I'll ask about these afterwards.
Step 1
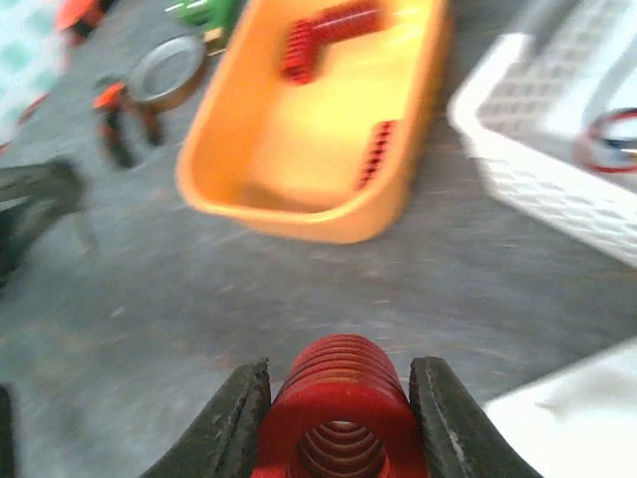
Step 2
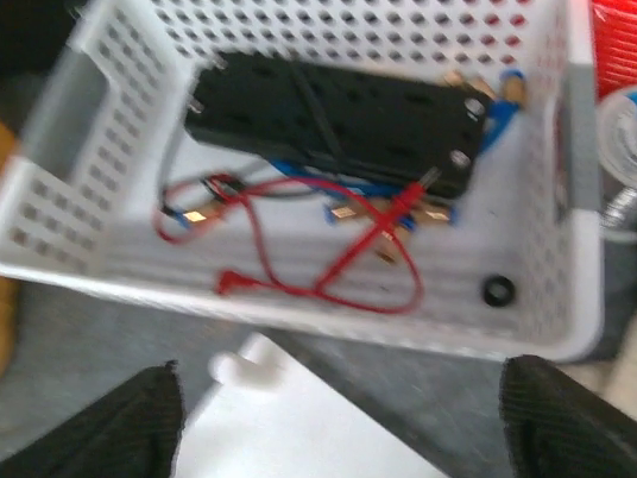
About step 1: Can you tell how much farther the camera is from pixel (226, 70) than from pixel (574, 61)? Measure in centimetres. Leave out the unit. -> 7.3
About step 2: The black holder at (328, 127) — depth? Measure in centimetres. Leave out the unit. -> 28.2
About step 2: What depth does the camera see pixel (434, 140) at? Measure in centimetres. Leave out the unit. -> 27.4
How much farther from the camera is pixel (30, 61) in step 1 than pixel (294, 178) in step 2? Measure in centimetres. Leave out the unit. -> 30.7
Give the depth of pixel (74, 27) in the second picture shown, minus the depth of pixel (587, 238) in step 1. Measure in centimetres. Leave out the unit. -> 8.0
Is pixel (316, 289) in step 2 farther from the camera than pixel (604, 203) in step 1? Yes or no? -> Yes.
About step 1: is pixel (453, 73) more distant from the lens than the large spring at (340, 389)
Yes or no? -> Yes.
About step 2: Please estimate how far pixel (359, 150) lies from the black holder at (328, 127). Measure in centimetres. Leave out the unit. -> 2.4
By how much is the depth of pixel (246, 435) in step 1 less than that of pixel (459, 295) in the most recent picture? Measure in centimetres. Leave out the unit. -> 19.5
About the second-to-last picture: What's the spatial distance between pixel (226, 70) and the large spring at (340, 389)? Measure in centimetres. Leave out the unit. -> 33.0
